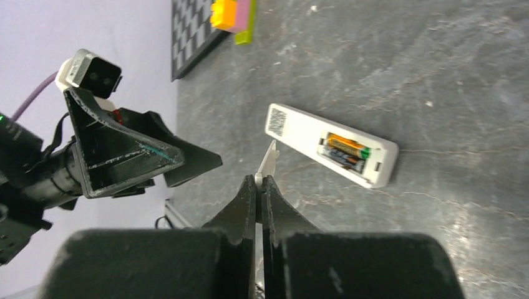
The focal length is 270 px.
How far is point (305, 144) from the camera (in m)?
0.249
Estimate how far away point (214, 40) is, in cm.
46.5
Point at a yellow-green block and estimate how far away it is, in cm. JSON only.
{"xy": [243, 37], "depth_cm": 37.8}
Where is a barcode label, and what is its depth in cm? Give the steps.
Pixel: (278, 115)
Edge pixels: (274, 133), (279, 110)
Apparent size = sqrt((279 - 274)^2 + (133 - 110)^2) = 24 px
Physical size: about 2.5 cm
Depth = focal length * physical size / apparent size = 270 * 2.5 / 24 = 28.1 cm
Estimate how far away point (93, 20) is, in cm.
64.9
